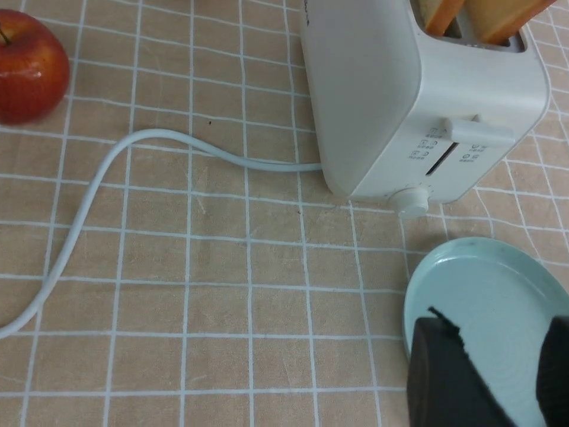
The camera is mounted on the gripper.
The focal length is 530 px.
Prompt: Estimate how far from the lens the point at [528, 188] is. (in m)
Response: 0.589 meters

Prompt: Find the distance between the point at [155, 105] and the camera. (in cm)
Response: 46.5 centimeters

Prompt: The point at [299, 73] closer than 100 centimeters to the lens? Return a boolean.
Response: true

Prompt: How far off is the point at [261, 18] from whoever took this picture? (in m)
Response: 0.560 meters

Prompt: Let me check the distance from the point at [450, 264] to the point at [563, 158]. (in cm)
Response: 23.4 centimeters

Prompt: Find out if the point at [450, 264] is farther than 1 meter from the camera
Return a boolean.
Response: false

